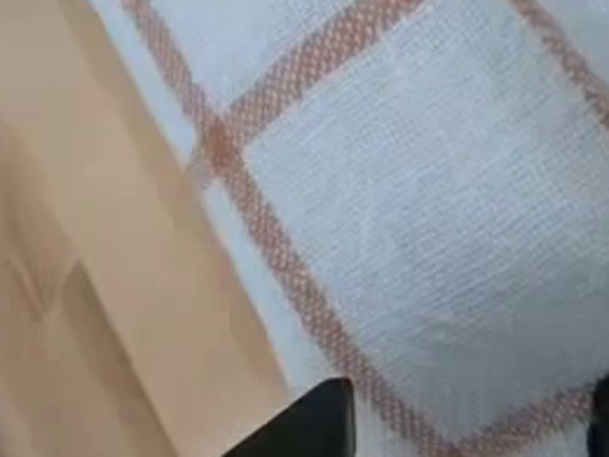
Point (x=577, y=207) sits 101 mm from the camera.
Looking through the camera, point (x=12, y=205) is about 247 mm away.
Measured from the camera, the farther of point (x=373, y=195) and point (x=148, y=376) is point (x=148, y=376).
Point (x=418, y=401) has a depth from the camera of 128 mm.
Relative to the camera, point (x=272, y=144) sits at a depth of 143 mm.
